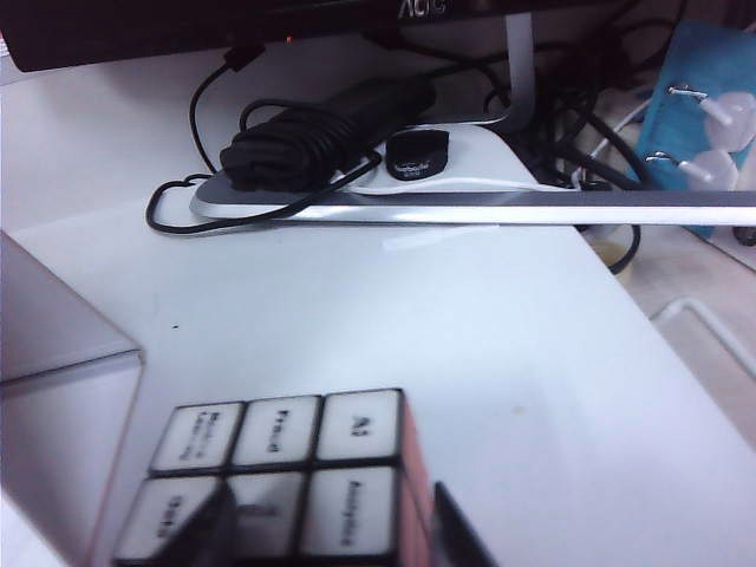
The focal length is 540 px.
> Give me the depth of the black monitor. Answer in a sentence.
The image puts the black monitor at a depth of 32.6 centimetres.
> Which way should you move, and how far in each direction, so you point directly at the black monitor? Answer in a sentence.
Before approaching the black monitor, the arm must first move 20.1 centimetres to the left and 3.9 centimetres up.
